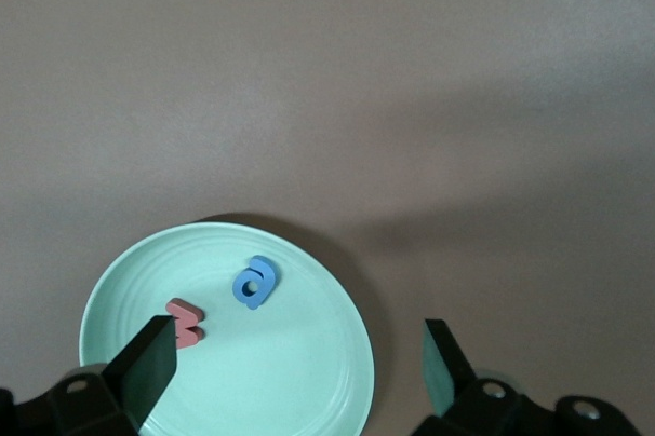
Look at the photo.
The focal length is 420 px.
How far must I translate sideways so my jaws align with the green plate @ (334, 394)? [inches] 0.6 in right.
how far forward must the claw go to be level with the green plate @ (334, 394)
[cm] 11.7 cm more.
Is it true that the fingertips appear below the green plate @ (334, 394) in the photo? No.
